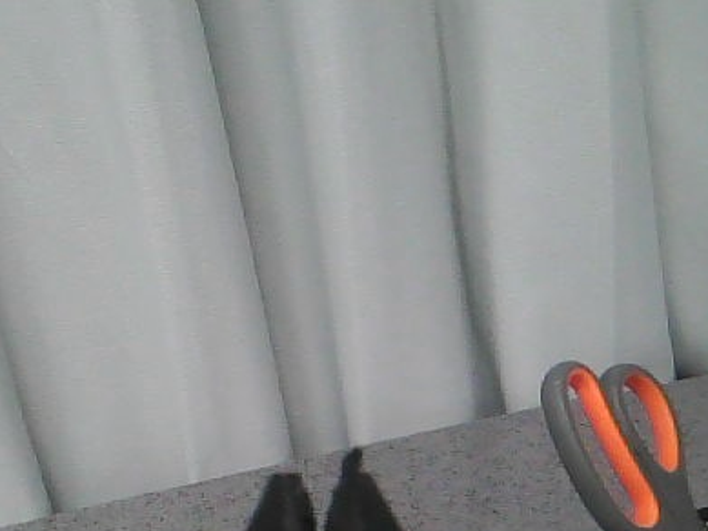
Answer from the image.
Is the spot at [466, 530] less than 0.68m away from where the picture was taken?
Yes.
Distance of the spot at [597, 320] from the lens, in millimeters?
~621mm.
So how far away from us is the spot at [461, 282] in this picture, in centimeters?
~61.7cm.
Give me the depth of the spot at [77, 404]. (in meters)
~0.581m.
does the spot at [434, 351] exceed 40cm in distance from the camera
Yes.
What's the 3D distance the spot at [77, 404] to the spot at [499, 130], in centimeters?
~32.5cm.
